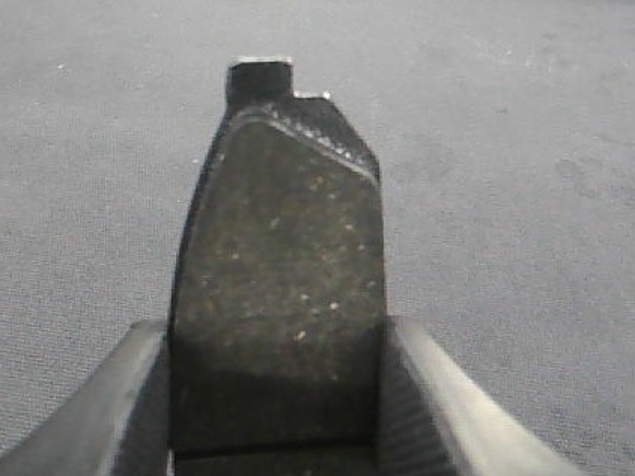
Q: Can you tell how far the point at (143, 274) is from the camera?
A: About 17.6 inches from the camera.
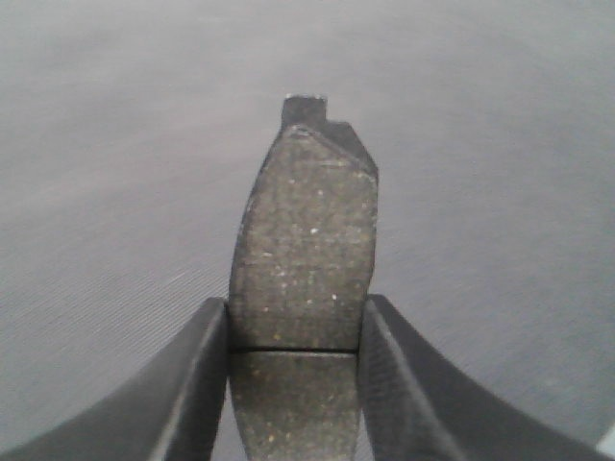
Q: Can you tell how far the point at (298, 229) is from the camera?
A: About 4.4 inches from the camera.
